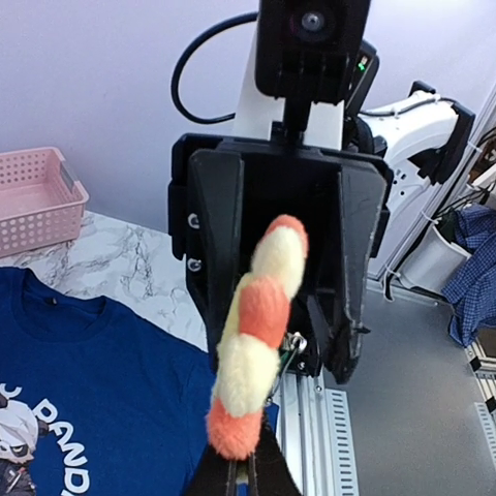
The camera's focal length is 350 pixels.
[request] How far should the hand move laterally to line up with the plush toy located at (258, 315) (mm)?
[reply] Right: 3 mm
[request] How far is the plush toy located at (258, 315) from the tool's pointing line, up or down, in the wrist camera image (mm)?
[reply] Up: 47 mm
